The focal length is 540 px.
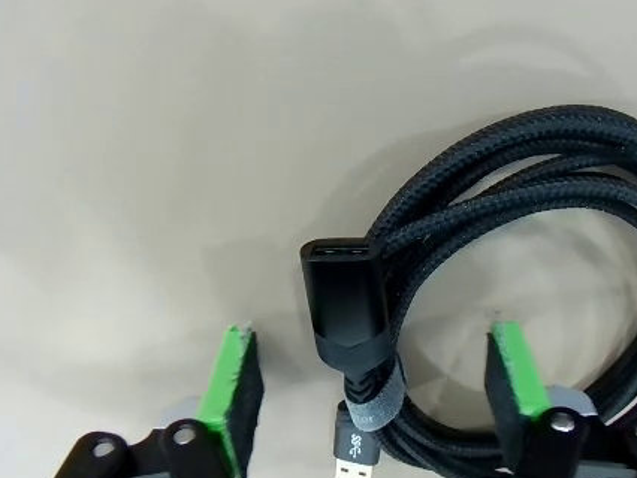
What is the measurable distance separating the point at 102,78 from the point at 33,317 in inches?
3.16

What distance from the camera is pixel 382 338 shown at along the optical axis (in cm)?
12.3

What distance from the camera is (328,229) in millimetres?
145

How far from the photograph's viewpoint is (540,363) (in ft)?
0.54

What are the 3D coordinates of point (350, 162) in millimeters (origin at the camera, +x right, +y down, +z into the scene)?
(8, -20, 137)

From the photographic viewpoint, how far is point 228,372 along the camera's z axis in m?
0.13

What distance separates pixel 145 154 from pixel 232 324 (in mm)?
55

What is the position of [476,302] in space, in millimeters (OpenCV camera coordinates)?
(46, 19, 154)

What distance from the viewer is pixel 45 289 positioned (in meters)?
0.15

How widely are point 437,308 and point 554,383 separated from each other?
5.4cm

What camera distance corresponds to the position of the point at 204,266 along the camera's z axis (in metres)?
0.15

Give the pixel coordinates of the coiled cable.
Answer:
(579, 150)

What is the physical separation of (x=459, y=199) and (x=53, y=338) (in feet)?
0.43

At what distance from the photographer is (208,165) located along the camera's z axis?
13.8 cm

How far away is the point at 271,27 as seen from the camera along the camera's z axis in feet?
0.41

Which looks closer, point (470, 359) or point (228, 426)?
point (228, 426)

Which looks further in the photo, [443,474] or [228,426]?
[443,474]

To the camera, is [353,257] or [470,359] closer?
[353,257]
